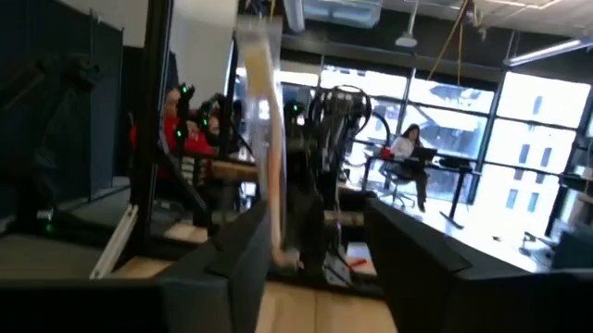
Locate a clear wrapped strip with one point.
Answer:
(261, 139)

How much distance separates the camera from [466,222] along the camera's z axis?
146.34 inches

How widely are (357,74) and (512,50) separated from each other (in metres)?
1.977

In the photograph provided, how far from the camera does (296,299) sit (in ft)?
1.796

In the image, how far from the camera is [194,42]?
341.4cm

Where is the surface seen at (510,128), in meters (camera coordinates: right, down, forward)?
(2.852, -0.472, 3.946)

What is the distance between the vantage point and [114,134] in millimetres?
3252

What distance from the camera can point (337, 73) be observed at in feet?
13.306

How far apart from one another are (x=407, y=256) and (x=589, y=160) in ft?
14.143

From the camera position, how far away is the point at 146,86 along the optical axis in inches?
21.90

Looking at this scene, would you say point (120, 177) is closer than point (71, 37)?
No

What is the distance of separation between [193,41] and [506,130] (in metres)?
4.120

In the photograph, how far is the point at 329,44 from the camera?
400.1 centimetres

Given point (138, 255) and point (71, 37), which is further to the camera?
point (71, 37)

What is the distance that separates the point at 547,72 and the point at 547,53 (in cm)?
68.4

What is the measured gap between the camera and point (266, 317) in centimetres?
48.8

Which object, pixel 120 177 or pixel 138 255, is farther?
pixel 120 177

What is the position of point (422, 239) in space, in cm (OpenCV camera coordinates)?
(3.2, 1.9, 7.5)
